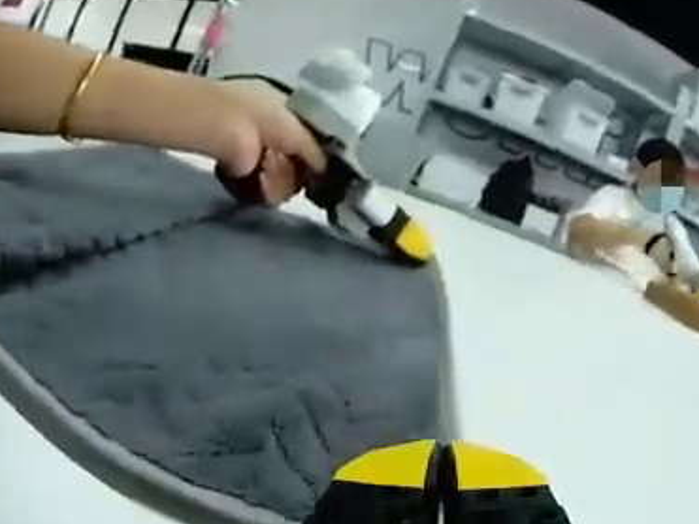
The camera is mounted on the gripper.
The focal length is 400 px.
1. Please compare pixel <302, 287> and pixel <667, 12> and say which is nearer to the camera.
pixel <302, 287>
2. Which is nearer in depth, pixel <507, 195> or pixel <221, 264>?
pixel <221, 264>
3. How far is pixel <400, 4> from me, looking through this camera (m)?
2.53 meters
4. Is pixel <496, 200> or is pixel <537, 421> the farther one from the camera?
pixel <496, 200>
